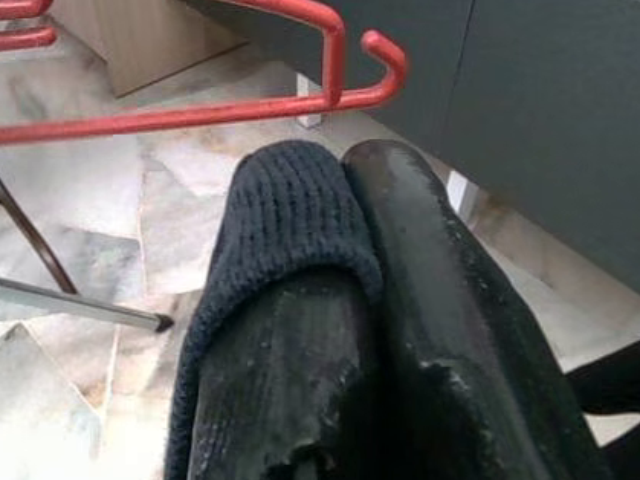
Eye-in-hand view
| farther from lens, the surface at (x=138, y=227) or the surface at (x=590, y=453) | The surface at (x=138, y=227). |
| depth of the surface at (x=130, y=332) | 92.9 cm. |
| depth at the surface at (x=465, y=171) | 85.0 cm. |
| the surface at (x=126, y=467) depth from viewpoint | 80.0 cm. |
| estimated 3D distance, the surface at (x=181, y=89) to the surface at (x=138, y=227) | 41.0 cm. |
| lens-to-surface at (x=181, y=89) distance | 133.3 cm. |
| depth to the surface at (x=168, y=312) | 95.3 cm. |
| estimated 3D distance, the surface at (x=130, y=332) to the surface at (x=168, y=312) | 6.4 cm. |
